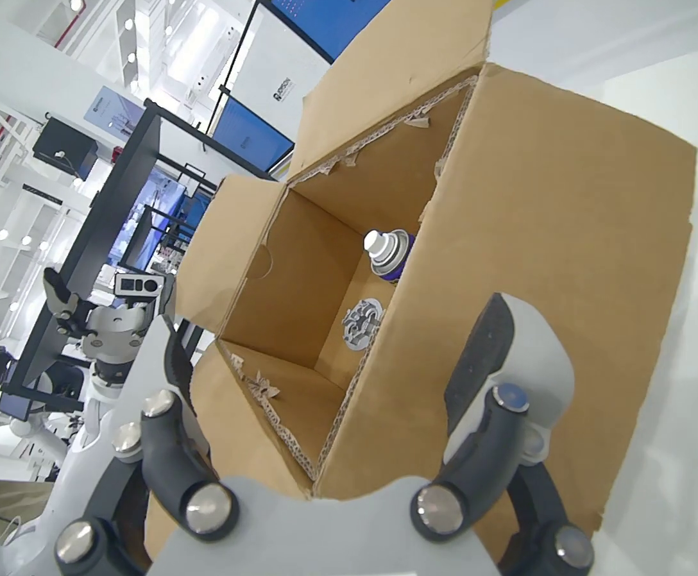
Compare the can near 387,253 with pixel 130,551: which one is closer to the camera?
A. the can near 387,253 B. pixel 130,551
B
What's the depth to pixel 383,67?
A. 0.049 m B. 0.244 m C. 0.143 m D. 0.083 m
B
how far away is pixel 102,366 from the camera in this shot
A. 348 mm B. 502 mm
A
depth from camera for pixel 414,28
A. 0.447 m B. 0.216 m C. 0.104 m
B
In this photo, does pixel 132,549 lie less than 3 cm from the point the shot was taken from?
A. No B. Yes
A
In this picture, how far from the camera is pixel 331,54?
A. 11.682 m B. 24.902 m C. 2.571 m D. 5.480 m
C
